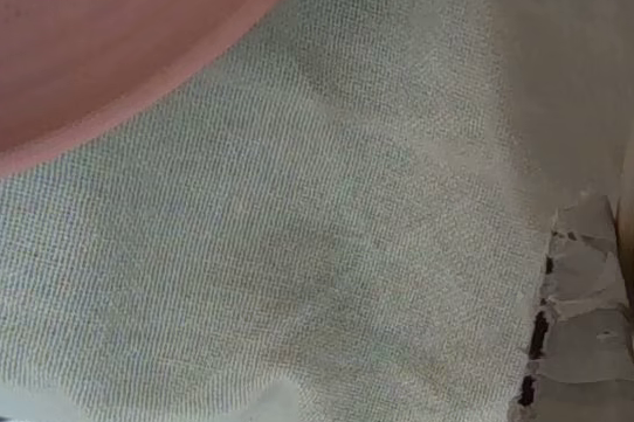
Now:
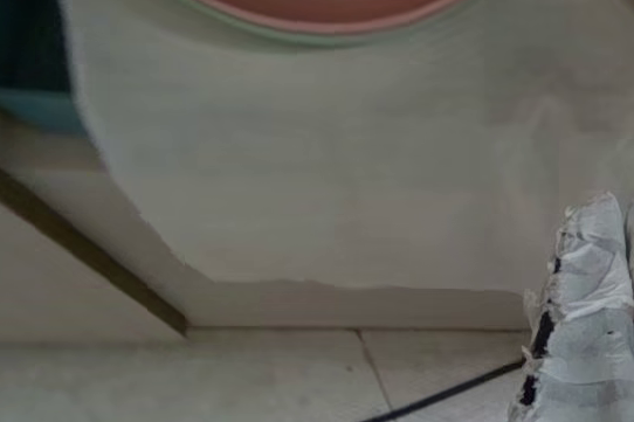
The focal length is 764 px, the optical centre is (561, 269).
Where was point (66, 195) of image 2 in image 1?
out of view
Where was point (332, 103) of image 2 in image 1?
out of view
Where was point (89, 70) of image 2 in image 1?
out of view
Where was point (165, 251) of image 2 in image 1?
out of view
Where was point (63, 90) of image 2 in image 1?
out of view
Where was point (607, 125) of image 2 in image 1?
out of view
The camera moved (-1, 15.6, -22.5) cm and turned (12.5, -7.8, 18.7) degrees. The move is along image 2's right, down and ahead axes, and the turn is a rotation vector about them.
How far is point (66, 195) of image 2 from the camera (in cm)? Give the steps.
Match in image 1: out of view, so can't triangulate
Depth ≈ 39.9 cm
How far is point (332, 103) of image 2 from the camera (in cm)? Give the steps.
Match in image 1: out of view, so can't triangulate
Depth ≈ 34.9 cm
